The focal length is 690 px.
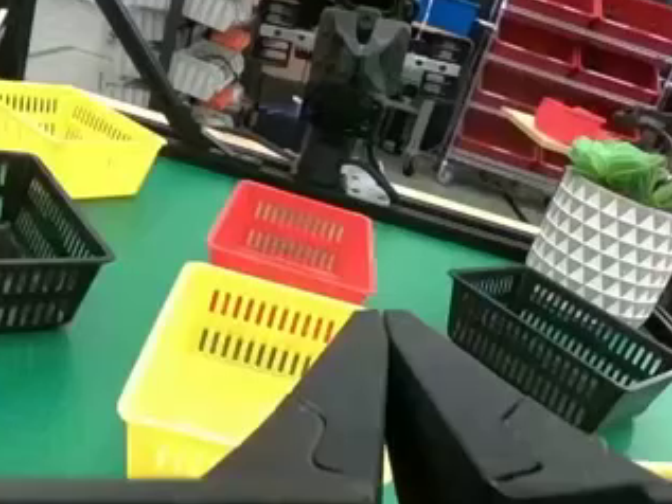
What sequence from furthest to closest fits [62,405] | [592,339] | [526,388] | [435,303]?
[435,303] → [592,339] → [526,388] → [62,405]

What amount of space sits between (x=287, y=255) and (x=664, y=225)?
1.076ft

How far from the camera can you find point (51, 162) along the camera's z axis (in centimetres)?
50.8

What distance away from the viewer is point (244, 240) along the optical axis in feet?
1.783

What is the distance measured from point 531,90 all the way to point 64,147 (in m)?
3.816

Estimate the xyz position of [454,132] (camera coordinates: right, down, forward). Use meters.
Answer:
(0.715, -0.727, 4.156)

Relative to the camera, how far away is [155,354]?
291mm

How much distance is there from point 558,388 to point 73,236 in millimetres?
322

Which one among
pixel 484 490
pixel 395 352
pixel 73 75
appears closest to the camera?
pixel 484 490

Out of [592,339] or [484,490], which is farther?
[592,339]

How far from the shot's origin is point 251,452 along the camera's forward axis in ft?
0.208

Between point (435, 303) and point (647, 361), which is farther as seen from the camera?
point (435, 303)

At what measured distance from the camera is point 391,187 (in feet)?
2.495

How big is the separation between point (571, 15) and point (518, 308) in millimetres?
3607

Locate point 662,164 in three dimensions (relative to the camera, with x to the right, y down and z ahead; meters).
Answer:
(0.298, -0.081, 0.632)

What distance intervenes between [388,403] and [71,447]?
0.262 m

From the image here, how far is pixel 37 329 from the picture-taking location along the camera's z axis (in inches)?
14.73

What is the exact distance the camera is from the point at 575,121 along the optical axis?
238.0 cm

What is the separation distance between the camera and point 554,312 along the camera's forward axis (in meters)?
0.554

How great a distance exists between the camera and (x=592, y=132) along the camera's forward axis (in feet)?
7.819

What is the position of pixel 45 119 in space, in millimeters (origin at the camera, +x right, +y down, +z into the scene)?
(-269, -123, 623)

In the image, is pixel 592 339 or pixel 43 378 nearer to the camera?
pixel 43 378

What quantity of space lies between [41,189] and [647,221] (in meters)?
0.488
